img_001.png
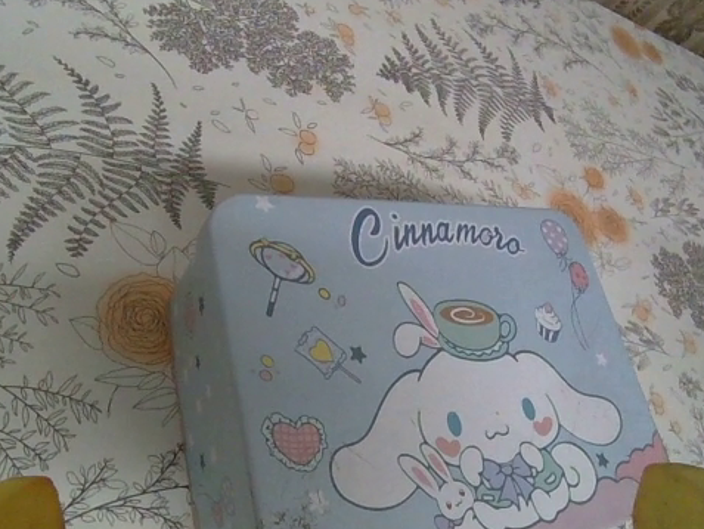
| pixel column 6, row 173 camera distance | 23 centimeters |
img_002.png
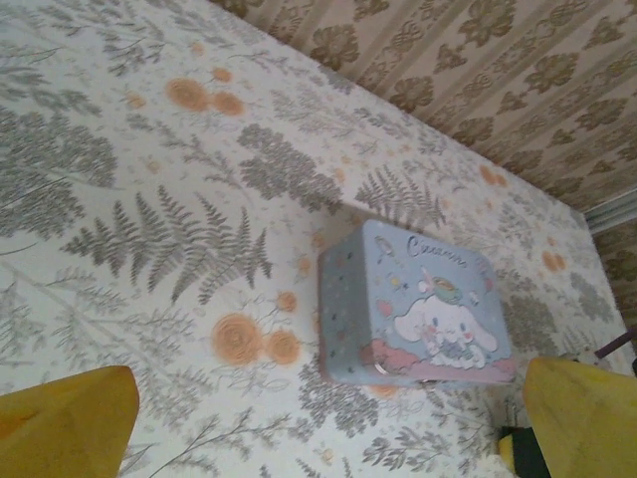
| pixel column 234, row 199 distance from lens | 36 centimeters |
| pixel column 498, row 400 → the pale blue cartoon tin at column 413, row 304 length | 22 centimeters |
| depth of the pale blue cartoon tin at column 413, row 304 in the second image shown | 32 centimeters |
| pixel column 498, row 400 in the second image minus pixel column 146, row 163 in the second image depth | 12 centimeters |
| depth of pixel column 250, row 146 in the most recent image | 39 centimeters |
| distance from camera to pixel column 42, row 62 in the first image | 26 centimeters |
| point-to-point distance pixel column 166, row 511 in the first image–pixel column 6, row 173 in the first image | 15 centimeters |
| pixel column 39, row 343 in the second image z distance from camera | 23 centimeters |
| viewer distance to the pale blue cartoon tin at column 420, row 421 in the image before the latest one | 18 centimeters |
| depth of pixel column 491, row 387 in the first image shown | 20 centimeters |
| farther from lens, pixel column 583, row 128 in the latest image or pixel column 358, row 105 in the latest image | Pixel column 583, row 128 in the latest image |
